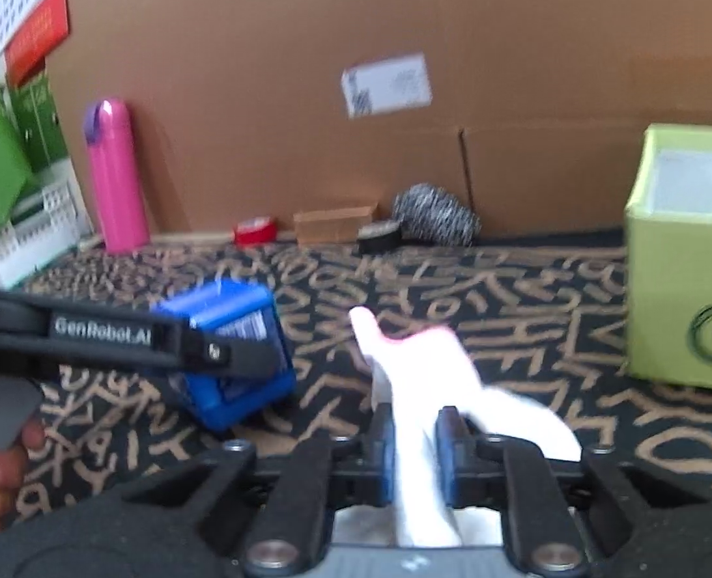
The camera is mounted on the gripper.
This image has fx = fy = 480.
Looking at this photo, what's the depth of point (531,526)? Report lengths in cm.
5.9 cm
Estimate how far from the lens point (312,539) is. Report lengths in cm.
5.9 cm
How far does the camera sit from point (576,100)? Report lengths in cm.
31.7 cm
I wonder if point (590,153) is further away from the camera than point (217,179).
nope
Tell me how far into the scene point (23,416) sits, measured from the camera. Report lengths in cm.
15.5 cm
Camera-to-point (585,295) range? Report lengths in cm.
28.1 cm
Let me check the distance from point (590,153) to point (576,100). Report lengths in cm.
4.3 cm
